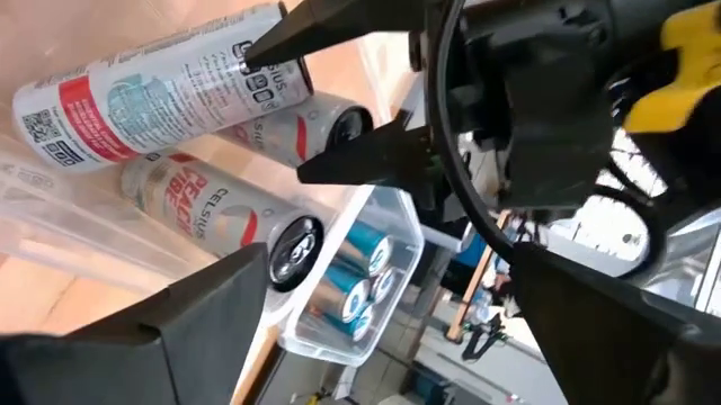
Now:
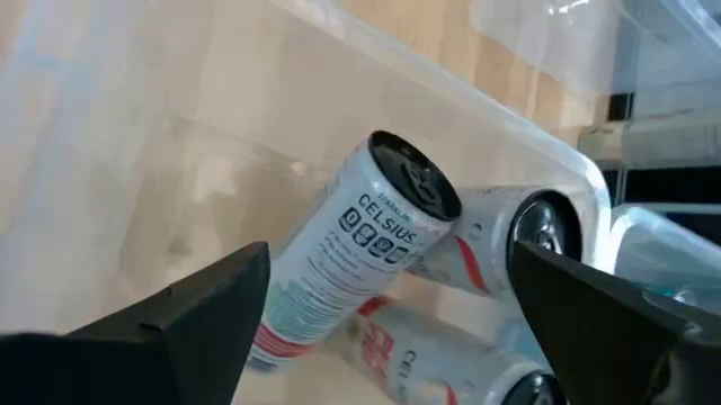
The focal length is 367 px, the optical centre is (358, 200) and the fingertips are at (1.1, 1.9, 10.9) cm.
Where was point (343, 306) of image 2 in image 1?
[194, 124]
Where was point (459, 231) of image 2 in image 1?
[301, 110]
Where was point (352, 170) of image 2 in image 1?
[260, 15]
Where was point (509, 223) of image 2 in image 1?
[337, 115]
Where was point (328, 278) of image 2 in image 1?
[197, 89]
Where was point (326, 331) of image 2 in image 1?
[160, 143]
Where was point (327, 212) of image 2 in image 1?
[224, 35]
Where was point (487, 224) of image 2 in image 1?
[322, 113]
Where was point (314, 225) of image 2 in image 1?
[205, 40]
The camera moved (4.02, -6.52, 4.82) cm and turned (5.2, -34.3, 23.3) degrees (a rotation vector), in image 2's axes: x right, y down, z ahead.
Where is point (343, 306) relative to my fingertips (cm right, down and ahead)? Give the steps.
Same point in image 1: (194, 124)
Lens distortion: small
Without the rotation = (194, 124) rotated by (-5.2, 34.3, -23.3) degrees = (411, 185)
Disparity in y = 185 − 306 = -121 px
Pixels from centre = 185 − 200 = -15 px
Depth = (focal length × move down − pixels from centre × move ahead) ÷ disparity = (367 × (-6.52) − (-15) × 4.82) ÷ (-121) = (-2392.84 − (-72.3)) ÷ (-121) = -2320.54 ÷ (-121) = 19.2 cm
Right of the camera = (x − centre x) × depth ÷ focal length = (343 − 358) × 19.2 ÷ 367 = -0.8 cm
Down from the camera = (y − centre y) × depth ÷ focal length = (306 − 200) × 19.2 ÷ 367 = 5.5 cm
From the fingertips = (right, down, depth) − fingertips = (-0.8, 5.5, 19.2) − (1.1, 1.9, 10.9) = (-1.9, 3.6, 8.3) cm
If I closed now, would that point be between the fingertips? no
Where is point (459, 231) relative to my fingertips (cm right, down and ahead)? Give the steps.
Same point in image 1: (301, 110)
Lens distortion: small
Without the rotation = (301, 110) rotated by (-5.2, 34.3, -23.3) degrees = (498, 124)
Disparity in y = 124 − 231 = -107 px
Pixels from centre = 124 − 200 = -76 px
Depth = (focal length × move down − pixels from centre × move ahead) ÷ disparity = (367 × (-6.52) − (-76) × 4.82) ÷ (-107) = (-2392.84 − (-366.32)) ÷ (-107) = -2026.52 ÷ (-107) = 18.9 cm
Right of the camera = (x − centre x) × depth ÷ focal length = (459 − 358) × 18.9 ÷ 367 = 5.2 cm
Down from the camera = (y − centre y) × depth ÷ focal length = (231 − 200) × 18.9 ÷ 367 = 1.6 cm
From the fingertips = (right, down, depth) − fingertips = (5.2, 1.6, 18.9) − (1.1, 1.9, 10.9) = (4.1, -0.3, 8.0) cm
If I closed now, would that point be between the fingertips? no
